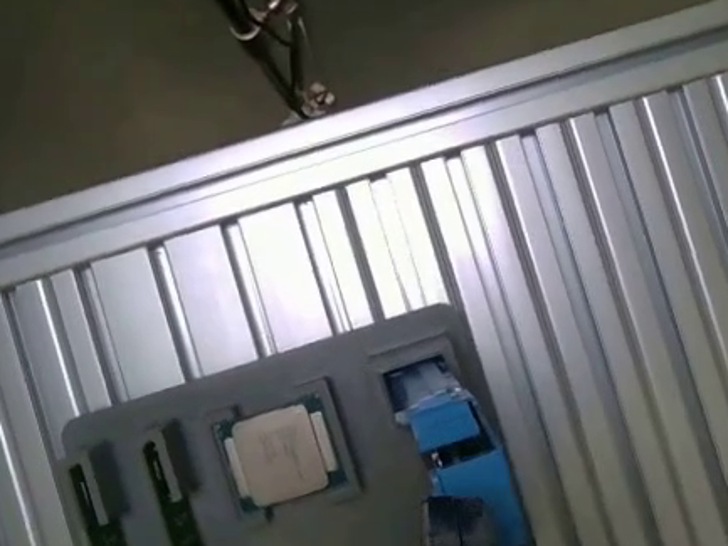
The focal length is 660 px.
[request] Say which is nearer to the lens: the disk @ [456, 457] or the small square chip @ [283, 452]. Tell me briefly.
[reply] The disk is nearer the lens.
[request] Which one's nearer, the spot at [584, 531] or the spot at [145, 86]? Tell me briefly.
[reply] the spot at [584, 531]
[request] What is the depth value of the slatted table @ [705, 269]? A rough figure will do. Tell me briefly.
[reply] Maybe 33 centimeters.
[request] The spot at [466, 283] — depth? A rough figure will do. Tell me briefly.
[reply] Roughly 33 centimeters.
[request] Can you tell if the spot at [693, 225] is closer to the camera than the spot at [211, 79]? Return a boolean.
[reply] true
